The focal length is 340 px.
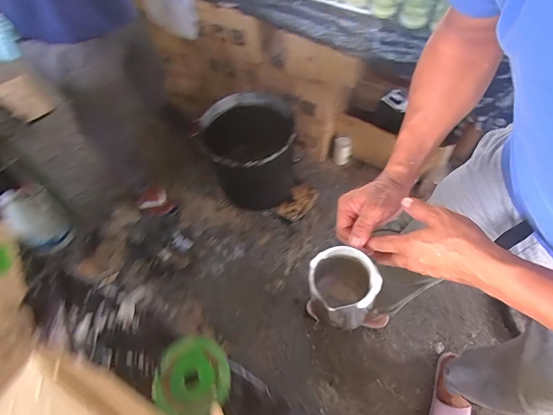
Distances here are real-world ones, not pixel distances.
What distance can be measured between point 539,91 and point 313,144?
123.8 cm

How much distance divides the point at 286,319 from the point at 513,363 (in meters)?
0.692

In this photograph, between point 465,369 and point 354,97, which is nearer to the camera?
point 465,369

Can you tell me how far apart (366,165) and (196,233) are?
76.6 centimetres

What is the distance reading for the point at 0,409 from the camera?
30.4 cm

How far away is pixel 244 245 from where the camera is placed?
131.3 centimetres

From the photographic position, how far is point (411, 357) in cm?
109.1

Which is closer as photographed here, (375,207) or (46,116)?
(375,207)

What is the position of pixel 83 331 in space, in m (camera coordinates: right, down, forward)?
(-0.259, 0.166, 0.470)

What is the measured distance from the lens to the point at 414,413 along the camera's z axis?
1.001m

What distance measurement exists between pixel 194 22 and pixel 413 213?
4.030ft

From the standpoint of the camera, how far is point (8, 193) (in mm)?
1166

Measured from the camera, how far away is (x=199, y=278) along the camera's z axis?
1.255 meters

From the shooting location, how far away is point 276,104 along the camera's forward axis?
4.258 feet

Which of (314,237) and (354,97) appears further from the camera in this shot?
(354,97)

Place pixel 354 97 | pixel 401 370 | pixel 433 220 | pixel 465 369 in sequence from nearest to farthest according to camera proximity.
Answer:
pixel 433 220
pixel 465 369
pixel 401 370
pixel 354 97

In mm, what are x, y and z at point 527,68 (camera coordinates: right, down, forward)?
(183, -101, 246)

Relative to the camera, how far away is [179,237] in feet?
4.407

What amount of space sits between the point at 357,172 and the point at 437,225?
1115mm

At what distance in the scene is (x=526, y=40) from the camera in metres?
0.236

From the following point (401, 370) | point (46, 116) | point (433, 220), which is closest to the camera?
point (433, 220)

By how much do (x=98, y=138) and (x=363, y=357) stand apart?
3.862 feet

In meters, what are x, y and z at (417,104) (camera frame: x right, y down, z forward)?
(0.197, -0.143, 0.473)
